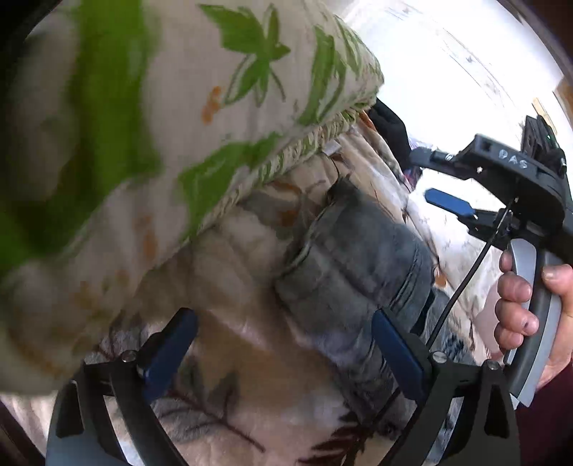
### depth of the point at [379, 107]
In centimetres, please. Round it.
about 42 cm

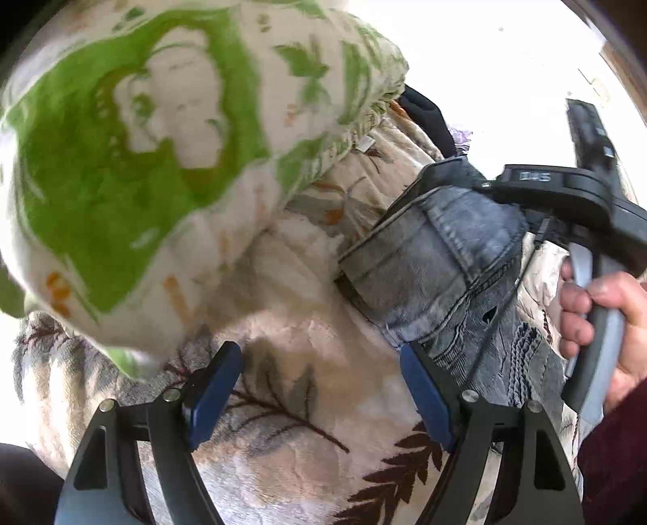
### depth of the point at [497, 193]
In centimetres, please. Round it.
about 14 cm

